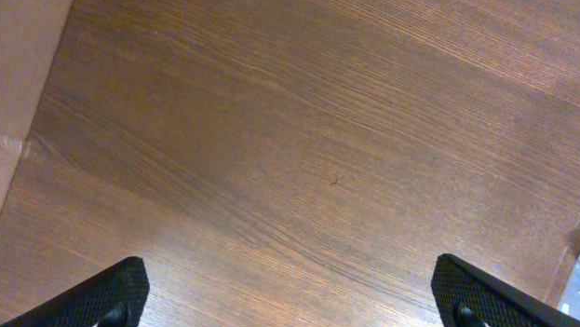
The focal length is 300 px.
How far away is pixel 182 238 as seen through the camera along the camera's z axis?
35.2 centimetres

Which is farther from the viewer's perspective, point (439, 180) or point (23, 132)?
point (23, 132)

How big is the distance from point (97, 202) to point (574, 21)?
56.8 centimetres

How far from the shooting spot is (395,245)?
1.106 ft

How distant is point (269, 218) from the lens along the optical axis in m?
0.345

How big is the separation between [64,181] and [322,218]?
30.9cm

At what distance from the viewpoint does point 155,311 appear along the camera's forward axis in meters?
0.357

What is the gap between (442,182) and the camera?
1.088ft

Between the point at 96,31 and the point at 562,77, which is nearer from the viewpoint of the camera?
the point at 562,77

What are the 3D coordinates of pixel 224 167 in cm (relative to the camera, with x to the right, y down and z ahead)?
(-7.4, 0.4, 34.6)

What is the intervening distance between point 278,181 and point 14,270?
1.122ft

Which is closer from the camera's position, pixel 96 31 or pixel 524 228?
pixel 524 228

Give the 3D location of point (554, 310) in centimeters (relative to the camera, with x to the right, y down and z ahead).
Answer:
(5.4, 3.0, 6.0)

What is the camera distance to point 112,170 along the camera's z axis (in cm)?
35.5

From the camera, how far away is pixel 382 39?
33.1 cm

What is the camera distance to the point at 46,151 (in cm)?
35.9

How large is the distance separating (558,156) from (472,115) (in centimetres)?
10.2

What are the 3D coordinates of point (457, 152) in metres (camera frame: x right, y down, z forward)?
(0.184, -0.012, 0.330)

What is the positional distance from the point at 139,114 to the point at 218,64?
0.109m

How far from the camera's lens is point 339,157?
13.30 inches

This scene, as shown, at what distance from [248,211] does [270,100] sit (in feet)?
0.420
